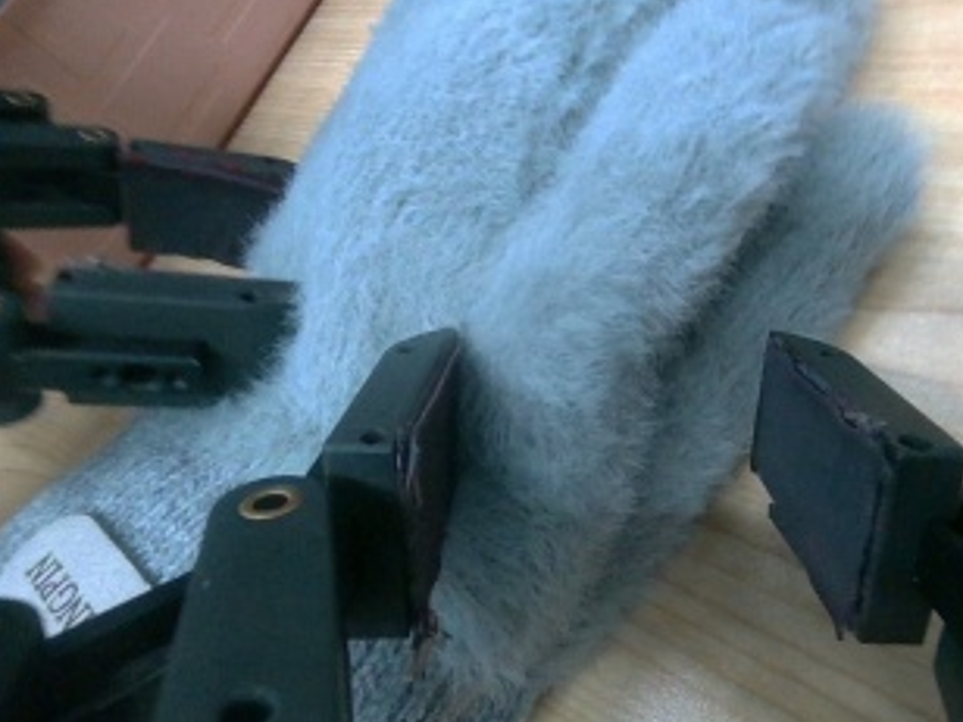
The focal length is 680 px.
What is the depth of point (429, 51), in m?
0.12
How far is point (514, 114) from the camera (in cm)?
10.8
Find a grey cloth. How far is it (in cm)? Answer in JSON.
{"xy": [595, 189], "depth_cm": 9.8}
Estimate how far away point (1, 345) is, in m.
0.10
